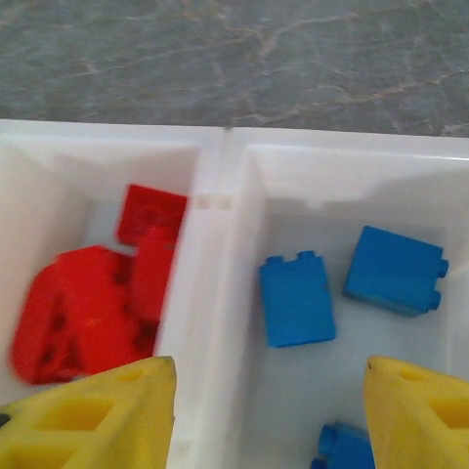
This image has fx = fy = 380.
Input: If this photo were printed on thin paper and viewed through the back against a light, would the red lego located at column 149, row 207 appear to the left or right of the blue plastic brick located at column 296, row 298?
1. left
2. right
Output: 2
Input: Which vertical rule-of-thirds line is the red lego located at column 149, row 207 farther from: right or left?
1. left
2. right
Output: 2
